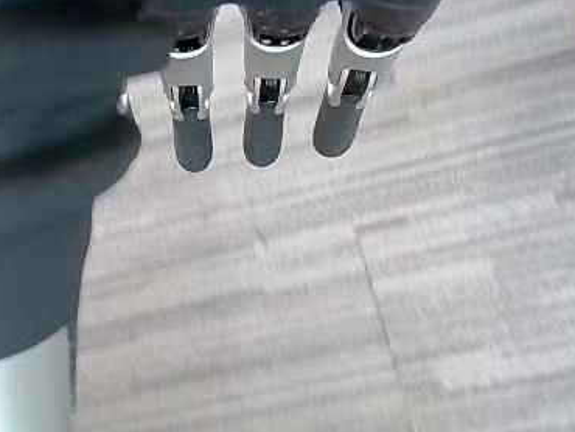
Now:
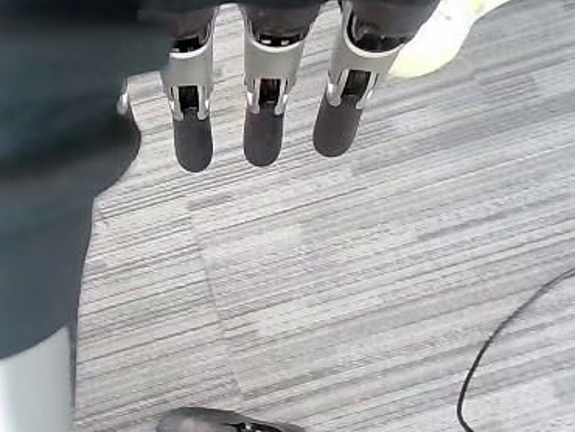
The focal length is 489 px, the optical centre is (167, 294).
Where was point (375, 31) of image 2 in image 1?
on the gripper
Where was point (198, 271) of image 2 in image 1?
[368, 304]
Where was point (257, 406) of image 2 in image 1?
out of view
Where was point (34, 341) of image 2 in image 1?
on the gripper
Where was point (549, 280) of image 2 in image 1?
out of view
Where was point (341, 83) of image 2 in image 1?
on the gripper
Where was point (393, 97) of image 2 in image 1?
out of view
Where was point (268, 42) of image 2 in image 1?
on the gripper
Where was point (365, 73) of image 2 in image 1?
on the gripper
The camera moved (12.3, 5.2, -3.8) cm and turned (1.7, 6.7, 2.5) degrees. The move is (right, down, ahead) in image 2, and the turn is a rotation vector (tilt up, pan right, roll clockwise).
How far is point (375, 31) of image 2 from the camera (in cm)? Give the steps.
Same point in image 1: it moves with the camera, so can't triangulate
Estimated depth: about 11.5 cm
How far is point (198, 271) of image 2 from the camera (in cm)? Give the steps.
Same point in image 1: (368, 304)
Lens distortion: small
With the camera's turn undone = (368, 304) rotated by (-1.7, -6.7, -2.5) degrees = (305, 311)
Disparity in x = 305 - 198 = 107 px
Pixels from centre = 305 - 167 = 138 px
Depth = (focal length * move right - pixels from centre * move ahead) / disparity = (489 * 12.3 - 138 * (-3.8)) / 107 = (6014.7 - (-524.4)) / 107 = 6539.1 / 107 = 61.1 cm
